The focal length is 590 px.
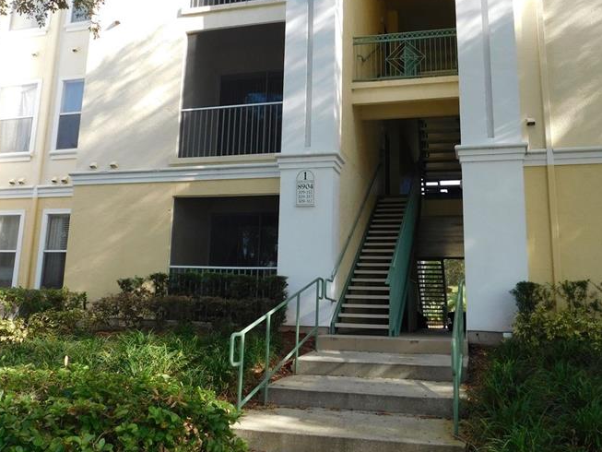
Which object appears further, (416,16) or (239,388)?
(416,16)

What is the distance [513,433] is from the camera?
16.7 ft

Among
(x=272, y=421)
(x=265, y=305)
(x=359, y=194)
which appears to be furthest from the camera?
(x=359, y=194)

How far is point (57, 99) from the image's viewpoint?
14.4m

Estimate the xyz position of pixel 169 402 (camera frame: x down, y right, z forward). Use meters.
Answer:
(1.00, -0.75, 3.42)

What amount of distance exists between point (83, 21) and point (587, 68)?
1161 centimetres

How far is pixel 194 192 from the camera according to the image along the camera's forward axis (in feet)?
39.0

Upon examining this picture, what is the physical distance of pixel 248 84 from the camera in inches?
571

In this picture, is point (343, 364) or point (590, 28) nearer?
point (343, 364)

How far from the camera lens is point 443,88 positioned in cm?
1120

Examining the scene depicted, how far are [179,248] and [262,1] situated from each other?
546 centimetres

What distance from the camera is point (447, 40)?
13669 mm

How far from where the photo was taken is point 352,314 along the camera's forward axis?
1050 centimetres

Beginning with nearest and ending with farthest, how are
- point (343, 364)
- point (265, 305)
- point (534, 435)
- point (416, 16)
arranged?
point (534, 435)
point (343, 364)
point (265, 305)
point (416, 16)

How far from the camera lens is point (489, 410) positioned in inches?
237

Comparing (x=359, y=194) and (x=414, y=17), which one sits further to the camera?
(x=414, y=17)

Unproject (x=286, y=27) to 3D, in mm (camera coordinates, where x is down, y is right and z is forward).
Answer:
(-3910, -294, 11312)

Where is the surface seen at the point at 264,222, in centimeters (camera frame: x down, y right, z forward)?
(-9, -87, 1383)

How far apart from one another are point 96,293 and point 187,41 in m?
5.64

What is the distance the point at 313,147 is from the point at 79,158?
5.37 metres

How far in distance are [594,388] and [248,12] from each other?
31.6 feet

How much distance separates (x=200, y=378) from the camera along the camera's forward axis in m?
6.96

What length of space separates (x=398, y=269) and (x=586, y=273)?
3.02 m
